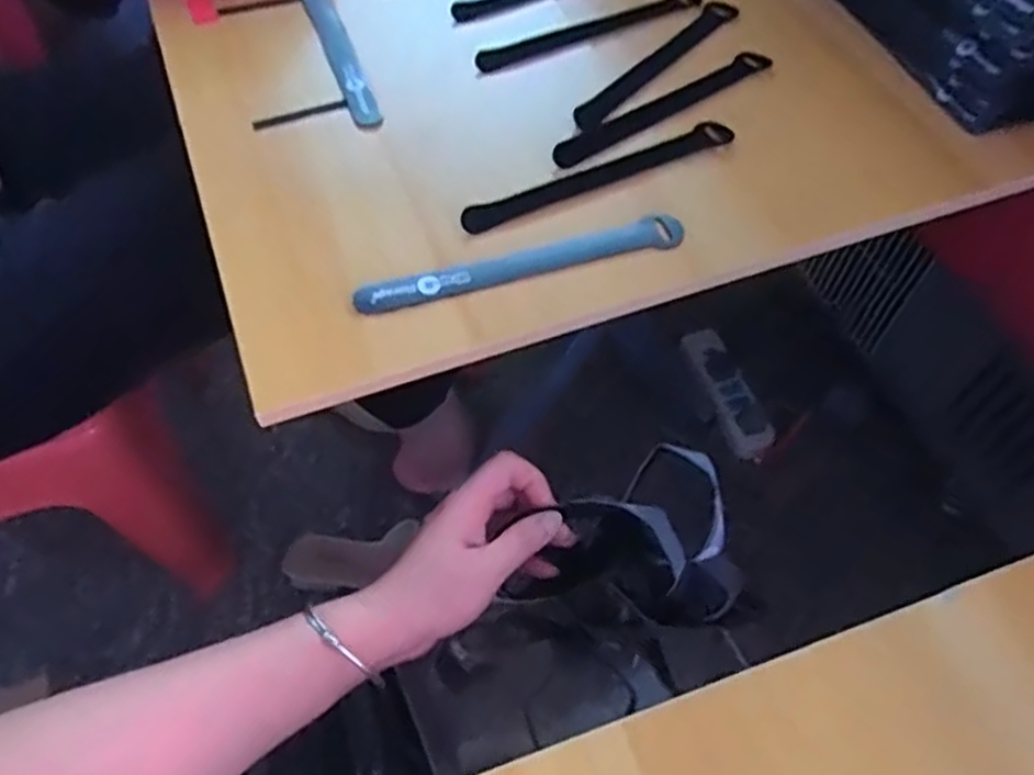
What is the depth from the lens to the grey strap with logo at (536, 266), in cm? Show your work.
Opposite edges: (353, 301), (682, 227)
True span parallel to the image plane ≈ 19.6 cm
Span in the image = √((682 − 353)² + (301 − 227)²) = 337 px
Focal length ≈ 780 px
Distance from the camera = focal length × true span / span in the image = 780 × 19.6 / 337 = 45.4 cm
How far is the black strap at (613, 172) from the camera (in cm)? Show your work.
Opposite edges: (462, 225), (728, 129)
True span parallel to the image plane ≈ 18.3 cm
Span in the image = √((728 − 462)² + (225 − 129)²) = 283 px
Distance from the camera = focal length × true span / span in the image = 780 × 18.3 / 283 = 50.4 cm
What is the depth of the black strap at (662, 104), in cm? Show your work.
Opposite edges: (554, 160), (763, 56)
True span parallel to the image plane ≈ 16.5 cm
Span in the image = √((763 − 554)² + (160 − 56)²) = 233 px
Distance from the camera = focal length × true span / span in the image = 780 × 16.5 / 233 = 55.2 cm
